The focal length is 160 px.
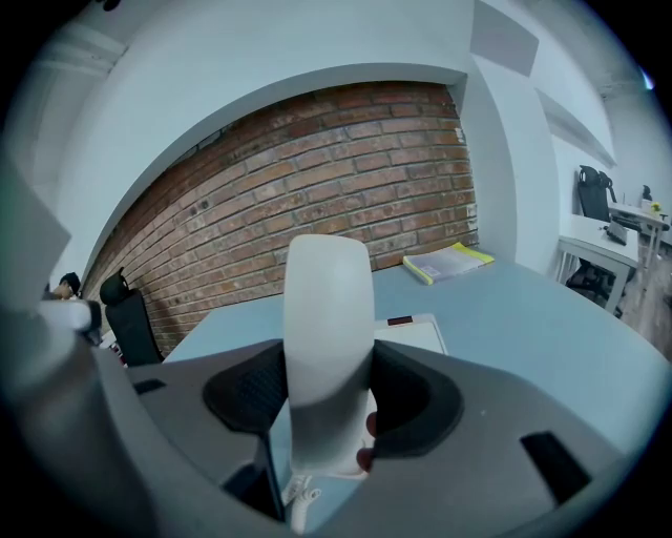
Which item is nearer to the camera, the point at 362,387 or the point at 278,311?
the point at 362,387

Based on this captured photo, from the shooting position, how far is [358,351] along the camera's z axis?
3.04 inches

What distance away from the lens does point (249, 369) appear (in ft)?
0.180

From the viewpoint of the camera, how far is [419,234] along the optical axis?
1.809ft

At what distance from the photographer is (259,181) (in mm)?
496

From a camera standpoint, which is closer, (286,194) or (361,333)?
(361,333)

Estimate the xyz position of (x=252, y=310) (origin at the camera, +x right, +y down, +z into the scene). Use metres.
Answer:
(-0.309, 0.180, 0.558)

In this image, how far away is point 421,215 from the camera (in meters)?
0.529

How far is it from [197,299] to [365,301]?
0.922m

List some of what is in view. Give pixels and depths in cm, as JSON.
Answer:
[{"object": "handset", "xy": [327, 314], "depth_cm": 7.7}, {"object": "notebook", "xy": [446, 263], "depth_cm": 45.5}]

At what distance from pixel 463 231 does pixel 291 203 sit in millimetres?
690

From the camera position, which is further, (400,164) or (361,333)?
(400,164)

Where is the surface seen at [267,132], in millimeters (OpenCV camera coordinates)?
(-231, -460, 440)

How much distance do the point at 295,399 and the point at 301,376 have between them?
1.7cm

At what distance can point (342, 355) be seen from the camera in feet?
0.241

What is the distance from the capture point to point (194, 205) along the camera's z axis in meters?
0.514

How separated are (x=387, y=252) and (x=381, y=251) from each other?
0.026 meters

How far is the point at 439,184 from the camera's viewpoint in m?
0.490
